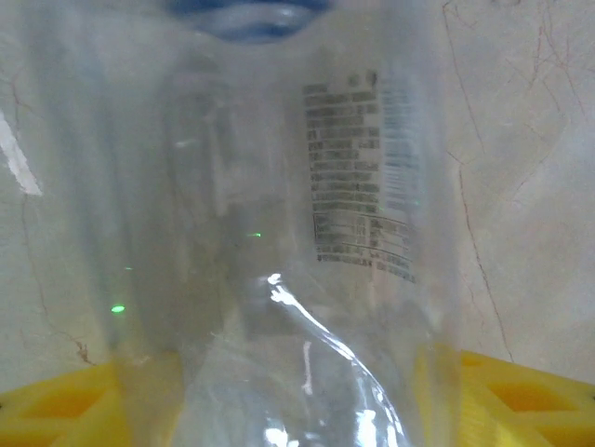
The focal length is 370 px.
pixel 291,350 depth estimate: 10 centimeters
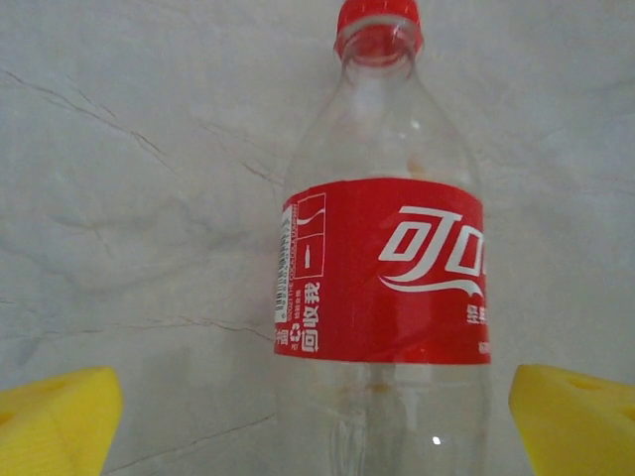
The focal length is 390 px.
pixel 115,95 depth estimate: 16 centimeters
